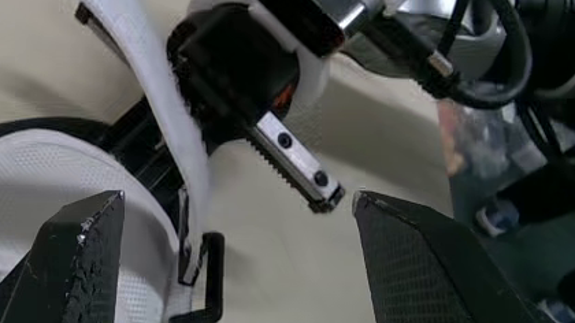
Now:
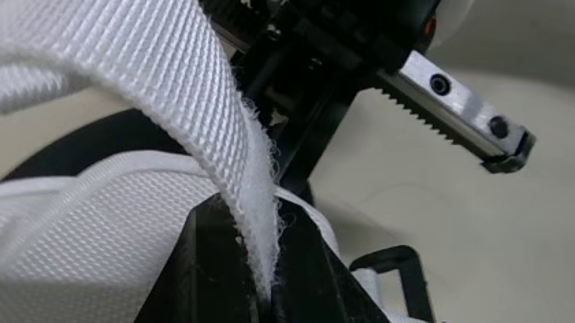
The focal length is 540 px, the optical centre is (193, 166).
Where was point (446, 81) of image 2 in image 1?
[289, 139]
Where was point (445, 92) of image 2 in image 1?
[287, 146]
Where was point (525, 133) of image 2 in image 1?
[338, 186]
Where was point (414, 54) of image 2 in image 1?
[269, 114]
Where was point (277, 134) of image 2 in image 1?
[163, 155]
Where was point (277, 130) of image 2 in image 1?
[163, 153]
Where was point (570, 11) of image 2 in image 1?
[409, 126]
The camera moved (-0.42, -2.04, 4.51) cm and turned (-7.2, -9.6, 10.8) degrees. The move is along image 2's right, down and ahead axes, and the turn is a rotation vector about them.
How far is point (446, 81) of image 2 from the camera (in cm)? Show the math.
Same point in image 1: (289, 139)
Lens distortion: small
Corrected for the turn = (289, 139) rotated by (7.2, 9.6, -10.8) degrees = (374, 40)
Shift in x = 374 - 446 = -72 px
Pixels from centre = 374 - 193 = 181 px
Depth = (focal length * move right - pixels from centre * move ahead) / shift = (540 * (-0.42) - 181 * 4.51) / (-72) = (-226.8 - 816.31) / (-72) = -1043.11 / (-72) = 14.5 cm
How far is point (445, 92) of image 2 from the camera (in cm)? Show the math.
Same point in image 1: (287, 146)
Lens distortion: small
Corrected for the turn = (287, 146) rotated by (7.2, 9.6, -10.8) degrees = (373, 48)
Shift in x = 373 - 445 = -72 px
Pixels from centre = 373 - 193 = 180 px
Depth = (focal length * move right - pixels from centre * move ahead) / shift = (540 * (-0.42) - 180 * 4.51) / (-72) = (-226.8 - 811.8) / (-72) = -1038.6 / (-72) = 14.4 cm
